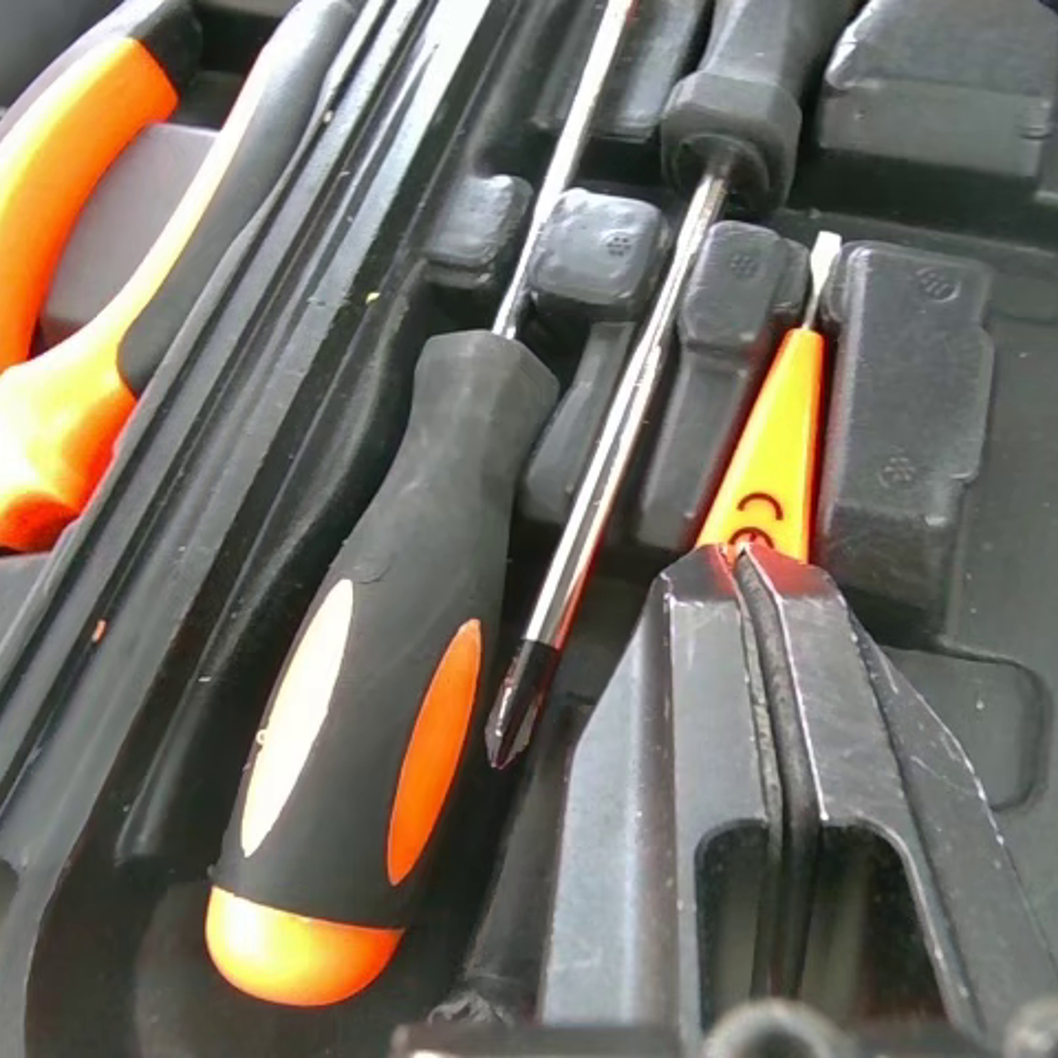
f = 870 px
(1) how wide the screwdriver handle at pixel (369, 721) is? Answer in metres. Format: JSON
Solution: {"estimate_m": 0.022}
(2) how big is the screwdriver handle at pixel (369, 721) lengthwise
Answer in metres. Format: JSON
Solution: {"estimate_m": 0.083}
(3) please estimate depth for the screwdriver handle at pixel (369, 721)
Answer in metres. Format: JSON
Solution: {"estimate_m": 0.099}
